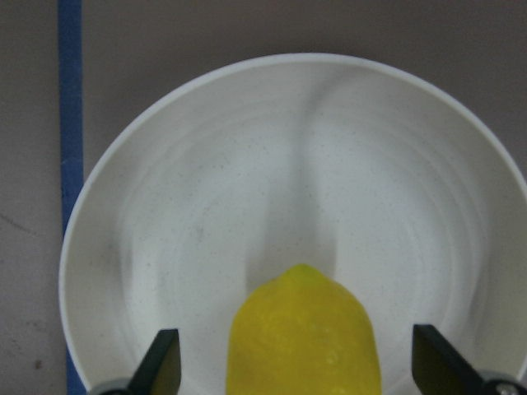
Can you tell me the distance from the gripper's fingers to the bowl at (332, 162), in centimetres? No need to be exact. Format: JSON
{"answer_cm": 8}
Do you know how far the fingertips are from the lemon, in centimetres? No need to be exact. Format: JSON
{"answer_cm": 4}
